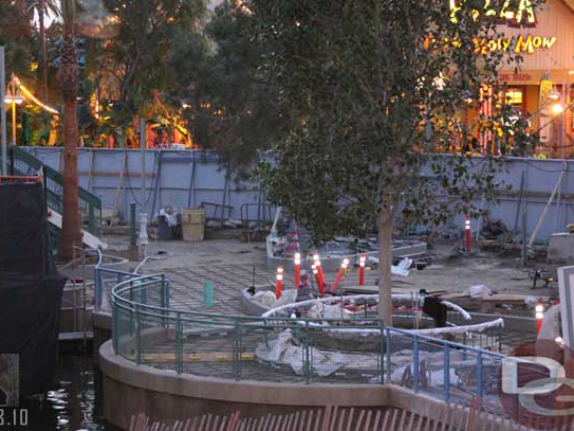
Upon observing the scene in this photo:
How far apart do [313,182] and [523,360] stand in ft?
15.9

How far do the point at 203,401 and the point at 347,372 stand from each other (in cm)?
199

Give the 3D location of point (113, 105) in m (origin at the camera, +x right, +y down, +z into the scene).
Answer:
(-8.70, -5.52, 55.38)

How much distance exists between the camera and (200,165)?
40064 millimetres

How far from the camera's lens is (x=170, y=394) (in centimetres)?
1521

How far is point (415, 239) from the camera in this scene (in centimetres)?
3276

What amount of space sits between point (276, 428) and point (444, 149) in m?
5.24

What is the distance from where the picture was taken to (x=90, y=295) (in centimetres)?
2305

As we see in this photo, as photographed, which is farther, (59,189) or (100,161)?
(100,161)

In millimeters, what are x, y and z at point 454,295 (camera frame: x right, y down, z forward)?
(3209, 1544, 21268)

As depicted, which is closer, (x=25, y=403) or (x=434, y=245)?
(x=25, y=403)

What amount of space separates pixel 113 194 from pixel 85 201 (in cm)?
764

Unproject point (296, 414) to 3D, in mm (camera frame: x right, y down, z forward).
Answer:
(113, 2353, 13088)

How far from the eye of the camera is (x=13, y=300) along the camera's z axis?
1772 centimetres

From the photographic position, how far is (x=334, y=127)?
15844 mm

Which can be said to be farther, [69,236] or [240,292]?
[69,236]

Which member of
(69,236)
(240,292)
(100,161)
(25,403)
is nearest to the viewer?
(25,403)

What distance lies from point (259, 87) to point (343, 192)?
15.1 m

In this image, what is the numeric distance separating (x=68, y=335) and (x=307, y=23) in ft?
29.1

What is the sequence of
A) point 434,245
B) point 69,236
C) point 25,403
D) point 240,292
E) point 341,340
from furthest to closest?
point 434,245, point 69,236, point 240,292, point 25,403, point 341,340

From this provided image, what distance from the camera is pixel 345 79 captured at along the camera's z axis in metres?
15.9

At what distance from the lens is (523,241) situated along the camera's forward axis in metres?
28.8

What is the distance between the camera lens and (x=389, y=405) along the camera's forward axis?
1408cm
